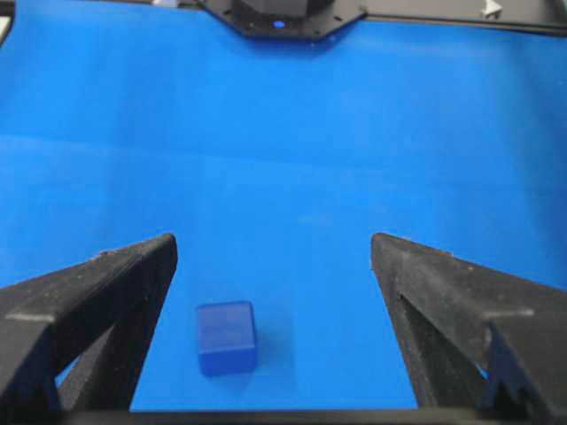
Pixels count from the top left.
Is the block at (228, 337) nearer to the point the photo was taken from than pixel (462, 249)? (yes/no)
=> Yes
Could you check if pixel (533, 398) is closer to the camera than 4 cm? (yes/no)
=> No
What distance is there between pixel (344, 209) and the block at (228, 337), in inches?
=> 6.9 in
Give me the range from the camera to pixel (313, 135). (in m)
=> 0.569 m
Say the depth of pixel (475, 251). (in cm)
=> 49.7 cm
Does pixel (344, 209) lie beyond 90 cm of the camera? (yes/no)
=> No
